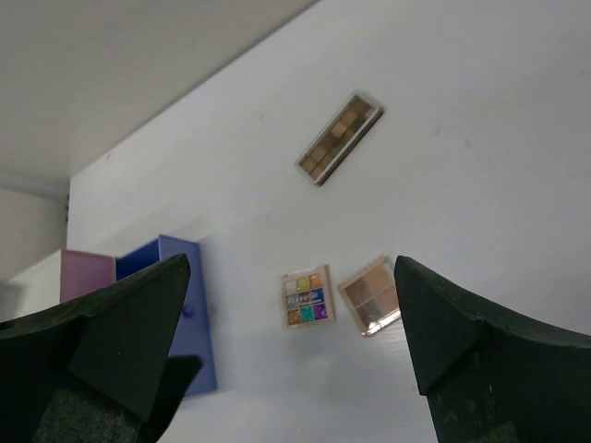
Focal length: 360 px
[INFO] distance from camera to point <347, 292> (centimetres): 43.0
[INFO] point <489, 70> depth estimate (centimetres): 40.3
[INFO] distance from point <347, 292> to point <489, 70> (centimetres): 29.9
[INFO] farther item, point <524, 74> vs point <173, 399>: point <524, 74>
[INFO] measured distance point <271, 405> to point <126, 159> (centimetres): 58.5
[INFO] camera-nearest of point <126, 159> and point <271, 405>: point <271, 405>
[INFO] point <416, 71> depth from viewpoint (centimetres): 45.2
